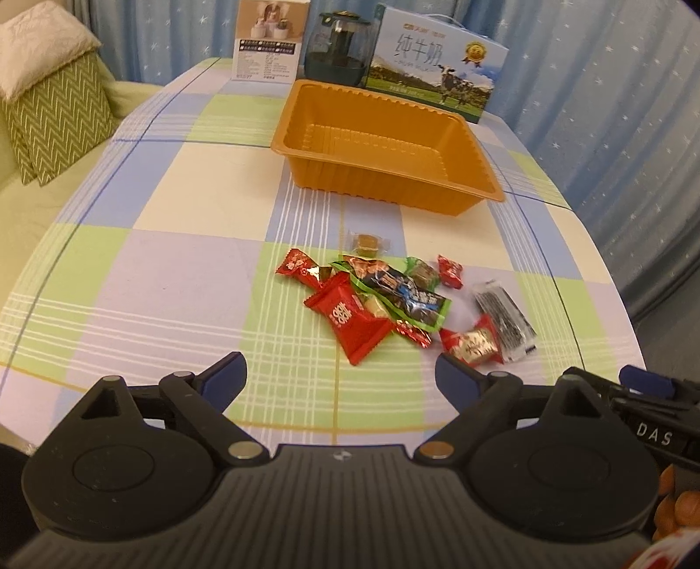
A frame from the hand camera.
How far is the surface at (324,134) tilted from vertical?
86 deg

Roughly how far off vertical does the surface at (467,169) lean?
14 deg

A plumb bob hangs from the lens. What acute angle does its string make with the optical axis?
37 deg

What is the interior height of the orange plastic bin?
0.066 m

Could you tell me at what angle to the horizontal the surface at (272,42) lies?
87 deg

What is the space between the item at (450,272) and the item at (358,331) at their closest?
0.099 m

